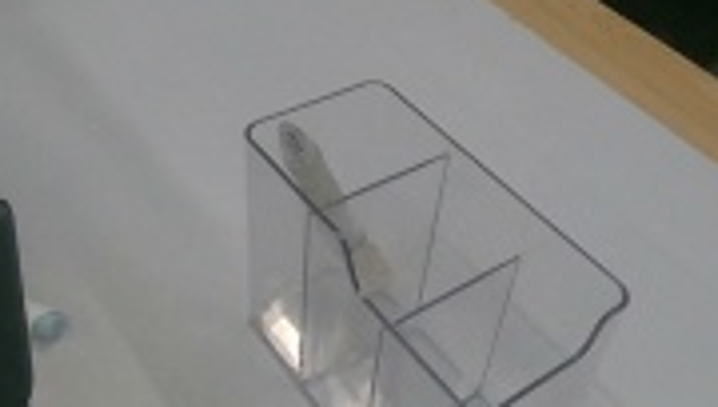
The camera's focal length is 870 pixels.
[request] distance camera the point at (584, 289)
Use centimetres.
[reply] Estimated at 27 cm.
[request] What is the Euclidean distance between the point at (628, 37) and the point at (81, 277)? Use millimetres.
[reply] Estimated: 401 mm.
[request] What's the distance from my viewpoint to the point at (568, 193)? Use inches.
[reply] The depth is 17 in.
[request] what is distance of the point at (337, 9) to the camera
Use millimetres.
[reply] It's 551 mm away.
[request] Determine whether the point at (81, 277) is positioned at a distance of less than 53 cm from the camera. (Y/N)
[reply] Y.
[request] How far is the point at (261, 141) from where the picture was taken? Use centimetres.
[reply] It's roughly 30 cm from the lens.
